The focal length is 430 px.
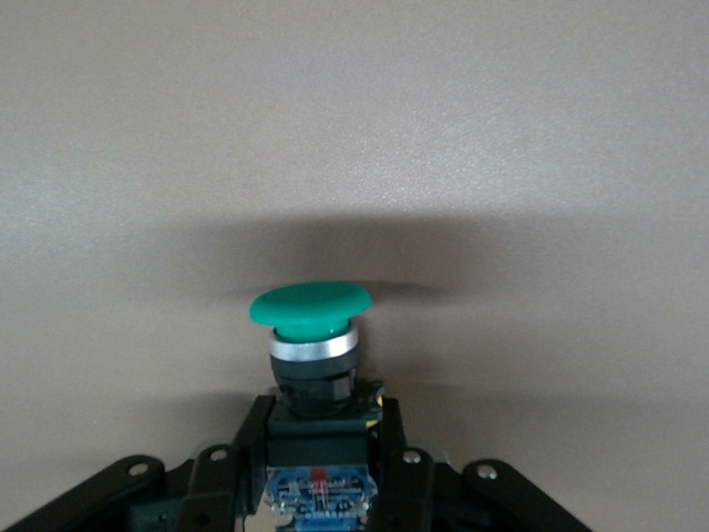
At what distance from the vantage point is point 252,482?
0.12m

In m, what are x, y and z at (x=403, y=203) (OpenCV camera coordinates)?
(0.016, -0.022, 0.150)

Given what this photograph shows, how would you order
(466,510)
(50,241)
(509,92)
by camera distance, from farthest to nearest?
(50,241) > (509,92) > (466,510)

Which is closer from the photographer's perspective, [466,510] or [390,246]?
[466,510]

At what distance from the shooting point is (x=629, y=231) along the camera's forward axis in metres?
0.14

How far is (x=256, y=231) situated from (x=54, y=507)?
0.317 ft

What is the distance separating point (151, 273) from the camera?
165mm

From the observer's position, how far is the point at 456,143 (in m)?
0.14

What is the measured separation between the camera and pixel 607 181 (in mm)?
141

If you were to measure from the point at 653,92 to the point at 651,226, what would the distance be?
0.04m

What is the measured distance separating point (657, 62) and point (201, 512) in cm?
17.8

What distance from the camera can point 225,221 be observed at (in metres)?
0.16

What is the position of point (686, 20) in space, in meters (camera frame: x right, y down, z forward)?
(0.102, -0.077, 0.132)

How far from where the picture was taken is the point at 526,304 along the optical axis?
149mm

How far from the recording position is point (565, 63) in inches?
5.43

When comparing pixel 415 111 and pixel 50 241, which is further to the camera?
pixel 50 241

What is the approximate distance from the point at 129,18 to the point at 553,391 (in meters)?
0.20
